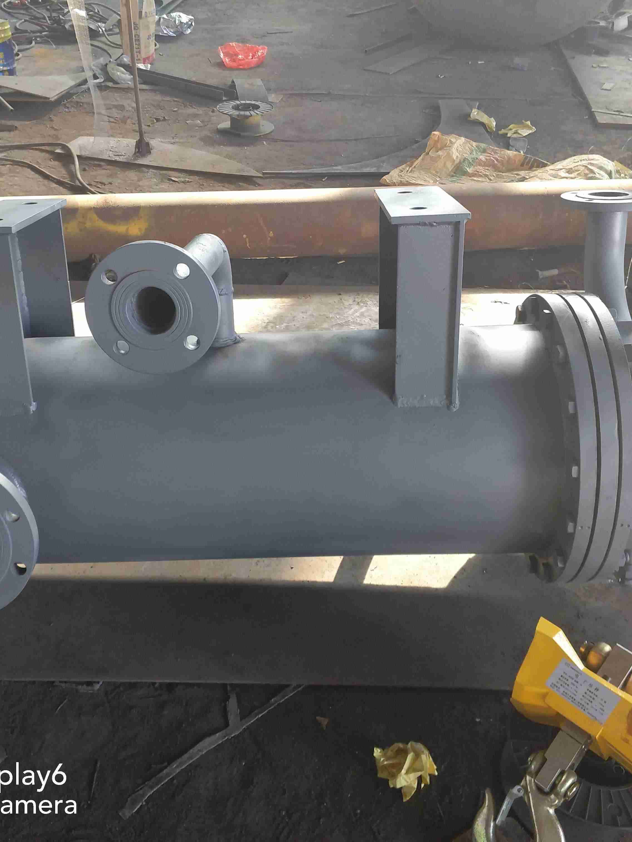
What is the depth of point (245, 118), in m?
3.839
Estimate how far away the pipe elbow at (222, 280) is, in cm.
122.9
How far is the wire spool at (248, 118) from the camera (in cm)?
389.0
